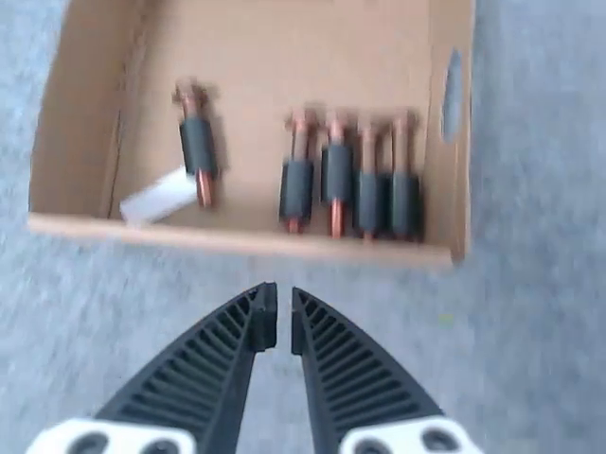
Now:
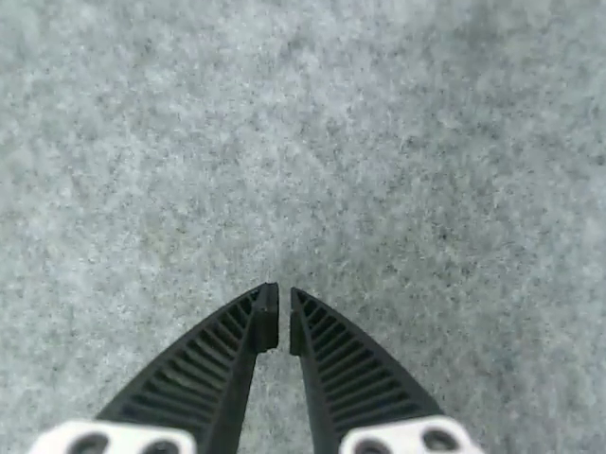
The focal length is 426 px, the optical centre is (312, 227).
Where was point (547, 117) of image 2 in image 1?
out of view
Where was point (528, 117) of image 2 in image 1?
out of view
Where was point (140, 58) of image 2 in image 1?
out of view
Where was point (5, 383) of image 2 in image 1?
out of view
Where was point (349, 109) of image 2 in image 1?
out of view
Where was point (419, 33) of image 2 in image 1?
out of view
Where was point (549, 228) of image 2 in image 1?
out of view
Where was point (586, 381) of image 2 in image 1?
out of view
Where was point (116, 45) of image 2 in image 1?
out of view
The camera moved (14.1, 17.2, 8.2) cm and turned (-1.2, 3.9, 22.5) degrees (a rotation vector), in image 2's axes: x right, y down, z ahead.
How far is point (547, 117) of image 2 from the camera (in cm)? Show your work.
In image 1: out of view, so can't triangulate
Estimated depth: about 14.2 cm
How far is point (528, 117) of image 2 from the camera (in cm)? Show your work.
In image 1: out of view, so can't triangulate
Estimated depth: about 14.2 cm
